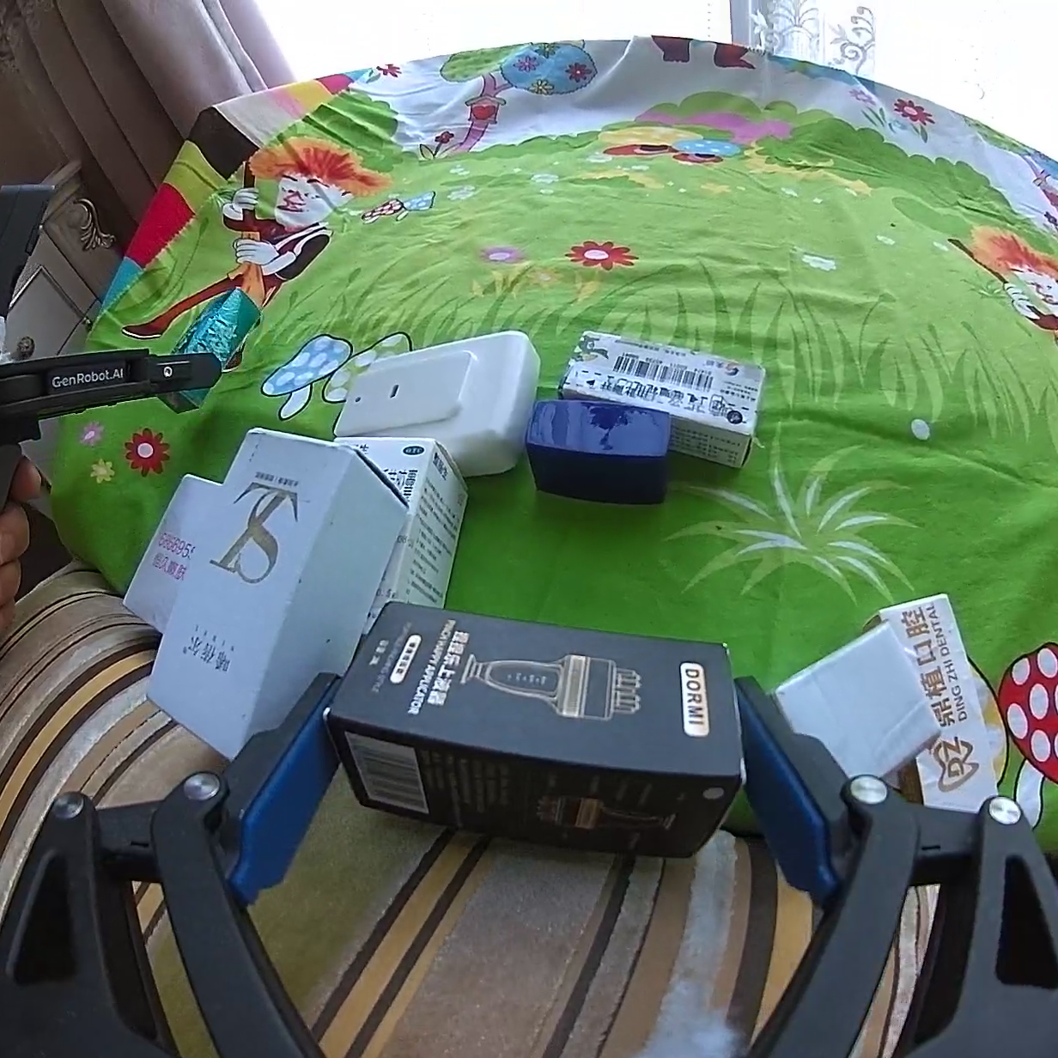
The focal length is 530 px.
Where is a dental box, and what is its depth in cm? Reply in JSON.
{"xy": [942, 688], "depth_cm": 12.4}
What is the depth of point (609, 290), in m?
0.251
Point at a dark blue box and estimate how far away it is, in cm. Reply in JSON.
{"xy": [598, 452], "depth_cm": 17.2}
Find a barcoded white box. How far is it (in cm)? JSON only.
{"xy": [667, 387], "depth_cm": 18.2}
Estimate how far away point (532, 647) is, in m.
0.111
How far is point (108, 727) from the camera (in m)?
0.127
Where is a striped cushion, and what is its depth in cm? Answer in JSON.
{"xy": [444, 945], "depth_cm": 8.7}
